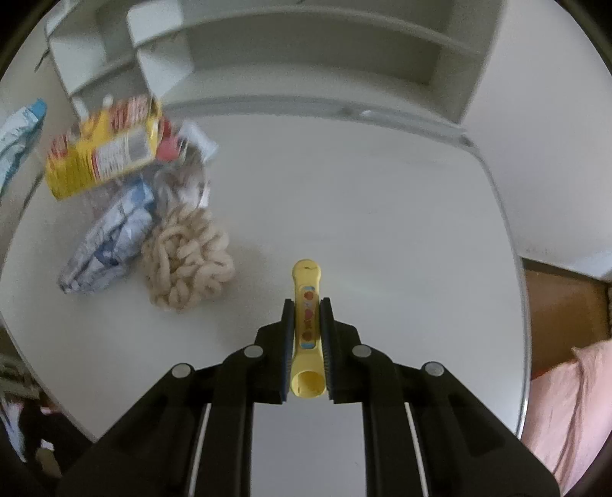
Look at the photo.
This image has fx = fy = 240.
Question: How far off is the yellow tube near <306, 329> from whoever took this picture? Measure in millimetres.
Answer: It's roughly 103mm from the lens.

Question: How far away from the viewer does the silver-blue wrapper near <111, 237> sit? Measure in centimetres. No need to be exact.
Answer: Somewhere near 13cm.

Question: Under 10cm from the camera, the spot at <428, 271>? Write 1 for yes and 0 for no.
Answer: 0

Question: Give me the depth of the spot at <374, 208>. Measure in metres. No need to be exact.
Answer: It's about 0.17m away.

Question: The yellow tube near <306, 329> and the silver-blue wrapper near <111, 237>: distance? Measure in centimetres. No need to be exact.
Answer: It's about 15cm.

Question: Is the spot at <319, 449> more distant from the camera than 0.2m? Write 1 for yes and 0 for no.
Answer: 0

